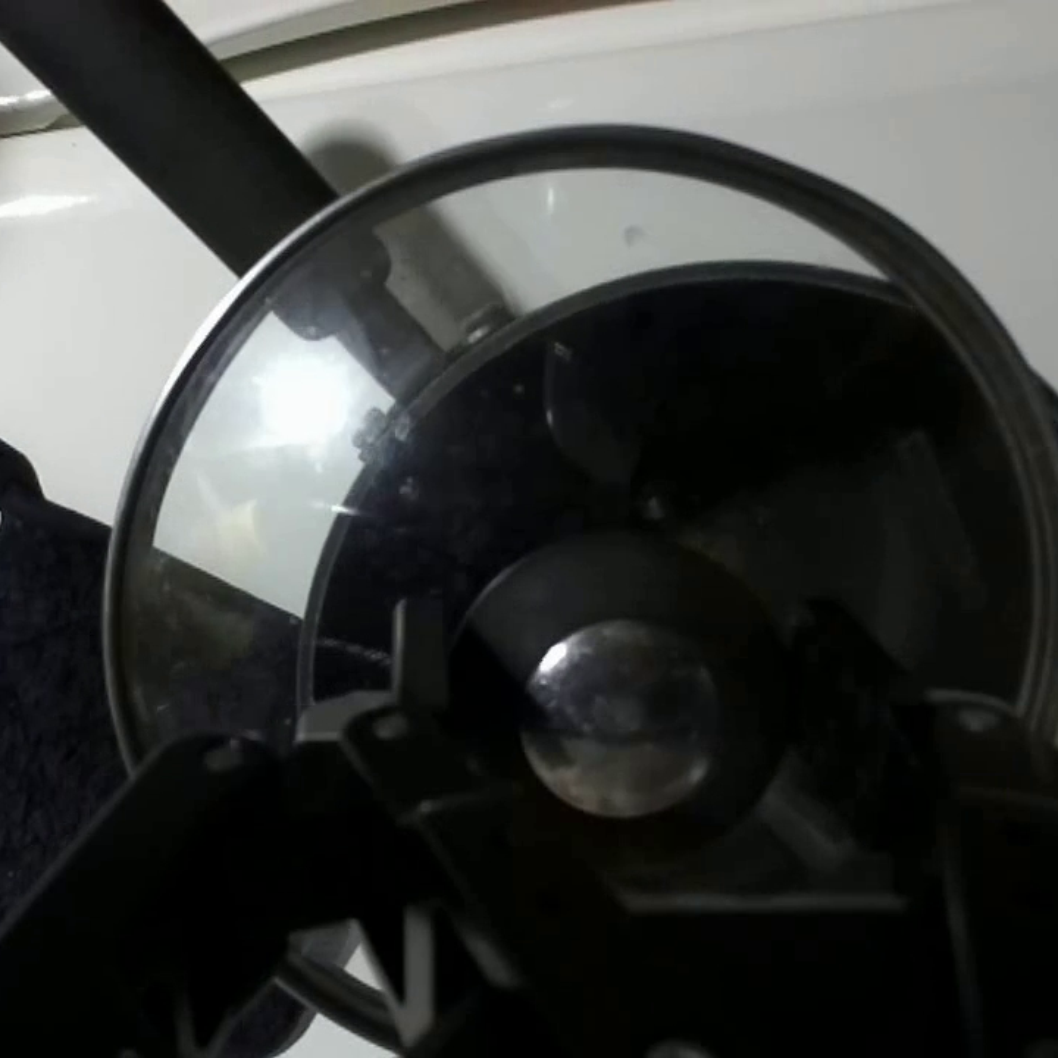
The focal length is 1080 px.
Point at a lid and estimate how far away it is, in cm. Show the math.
Position in the image: (604, 335)
Edges: (142, 446), (1051, 429)
Span in the image = √((1051 - 142)² + (446 - 429)²) = 909 px
Actual span ≈ 17.3 cm
Depth = focal length × actual span / span in the image = 1080 × 17.3 / 909 = 20.6 cm
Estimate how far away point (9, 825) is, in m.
0.361
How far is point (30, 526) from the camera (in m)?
0.346
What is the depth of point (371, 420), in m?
0.207
